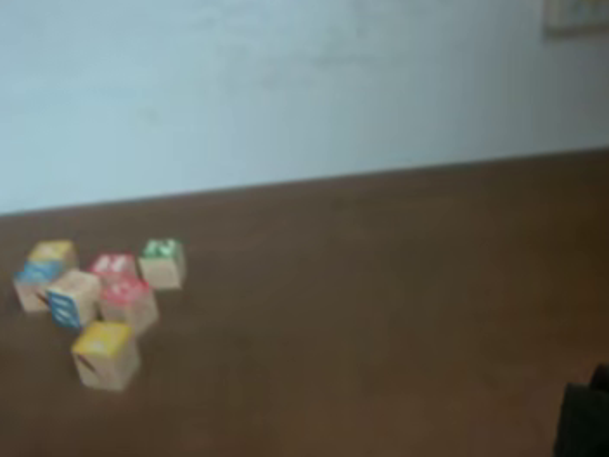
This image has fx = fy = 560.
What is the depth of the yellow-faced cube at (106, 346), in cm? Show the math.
Actual size ≈ 4.3 cm
Opposite edges: (106, 322), (106, 388)
Apparent size = 388 − 322 = 66 px
Distance from the camera = focal length × actual size ÷ apparent size = 560 × 4.3 ÷ 66 = 36.5 cm
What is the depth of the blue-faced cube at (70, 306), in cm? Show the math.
Actual size ≈ 4.4 cm
Opposite edges: (66, 327), (77, 270)
Apparent size = √((77 − 66)² + (327 − 270)²) = 58 px
Distance from the camera = focal length × actual size ÷ apparent size = 560 × 4.4 ÷ 58 = 42.5 cm
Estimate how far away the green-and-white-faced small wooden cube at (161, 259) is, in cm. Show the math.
Actual size ≈ 4.1 cm
Opposite edges: (161, 239), (161, 288)
Apparent size = 288 − 239 = 49 px
Distance from the camera = focal length × actual size ÷ apparent size = 560 × 4.1 ÷ 49 = 46.9 cm
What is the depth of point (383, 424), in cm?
32.2
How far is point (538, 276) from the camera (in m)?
0.436
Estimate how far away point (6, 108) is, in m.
0.609
